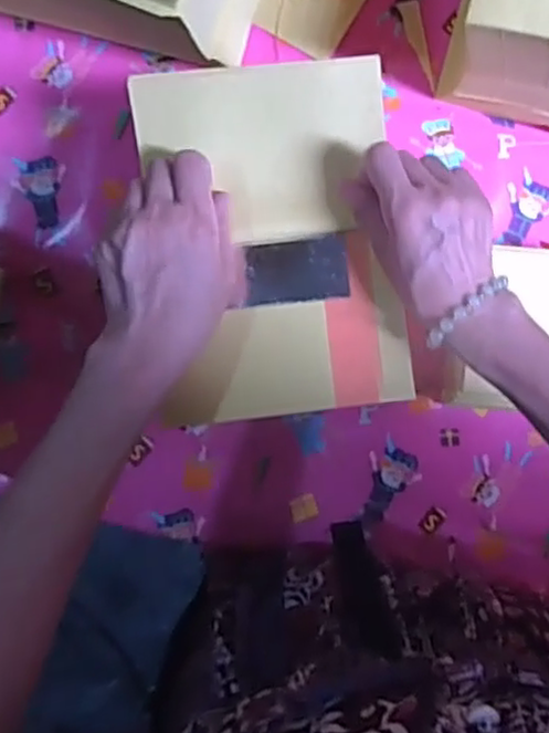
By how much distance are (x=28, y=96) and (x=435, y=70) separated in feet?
1.137

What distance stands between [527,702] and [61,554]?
0.746ft

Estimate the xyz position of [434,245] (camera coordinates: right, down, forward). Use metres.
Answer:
(0.095, -0.071, 0.426)

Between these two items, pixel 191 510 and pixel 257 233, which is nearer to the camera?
pixel 257 233

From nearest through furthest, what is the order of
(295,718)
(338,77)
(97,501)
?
(295,718)
(97,501)
(338,77)

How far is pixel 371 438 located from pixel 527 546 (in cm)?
15.9

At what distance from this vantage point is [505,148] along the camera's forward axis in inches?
23.91

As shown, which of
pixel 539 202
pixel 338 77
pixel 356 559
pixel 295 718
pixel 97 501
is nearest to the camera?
pixel 295 718

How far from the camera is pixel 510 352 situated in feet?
1.382

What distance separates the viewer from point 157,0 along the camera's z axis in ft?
1.512

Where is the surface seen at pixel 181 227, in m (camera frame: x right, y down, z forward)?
(-0.053, -0.082, 0.435)

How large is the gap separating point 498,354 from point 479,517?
25.0cm

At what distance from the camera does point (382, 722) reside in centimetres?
31.9

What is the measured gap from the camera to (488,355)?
0.426 m

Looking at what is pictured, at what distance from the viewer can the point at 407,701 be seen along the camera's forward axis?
13.01 inches

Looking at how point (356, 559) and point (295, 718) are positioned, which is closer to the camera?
point (295, 718)

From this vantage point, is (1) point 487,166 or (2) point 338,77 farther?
(1) point 487,166

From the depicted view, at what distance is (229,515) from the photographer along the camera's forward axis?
64.8 centimetres

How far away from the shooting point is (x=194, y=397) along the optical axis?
0.489 metres

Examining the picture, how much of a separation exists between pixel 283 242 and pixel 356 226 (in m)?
0.050

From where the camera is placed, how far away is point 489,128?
60.9 centimetres

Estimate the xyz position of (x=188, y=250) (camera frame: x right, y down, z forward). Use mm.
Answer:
(-49, -69, 440)

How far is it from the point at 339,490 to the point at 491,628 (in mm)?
192
